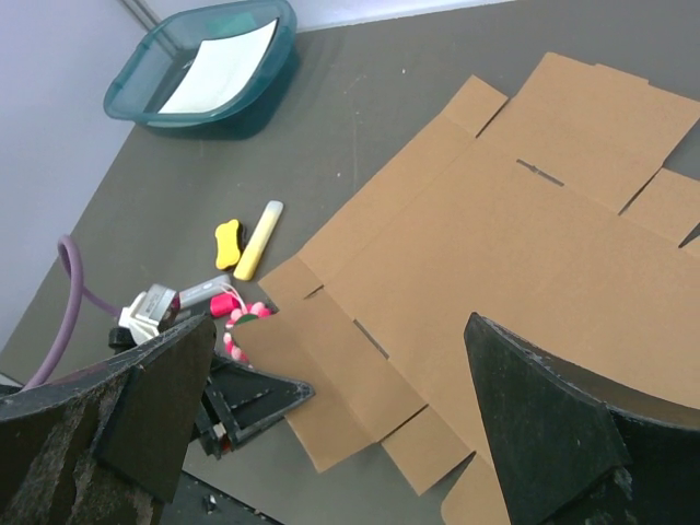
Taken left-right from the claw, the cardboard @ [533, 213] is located 0.19 m to the right.
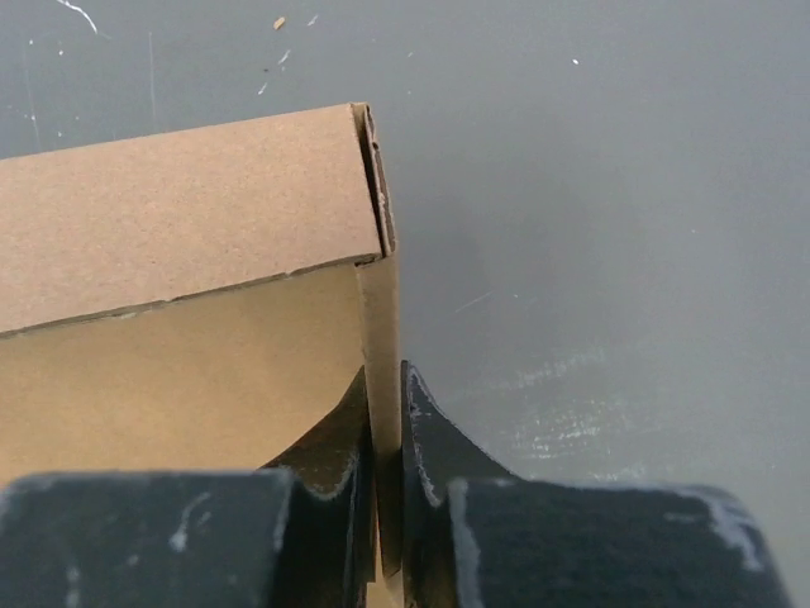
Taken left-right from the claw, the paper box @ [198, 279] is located 0.03 m to the left.
